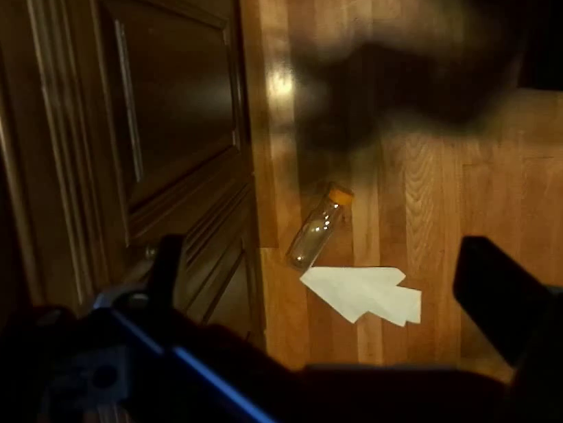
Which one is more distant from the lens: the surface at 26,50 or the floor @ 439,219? floor @ 439,219
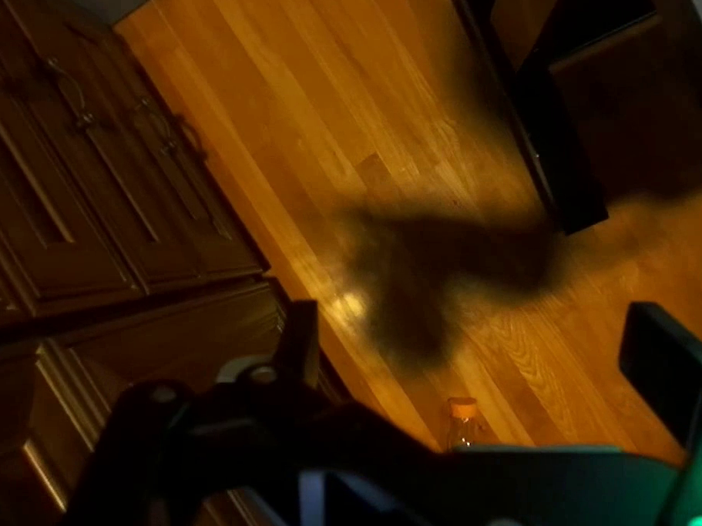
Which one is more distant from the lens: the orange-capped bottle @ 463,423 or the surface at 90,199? orange-capped bottle @ 463,423
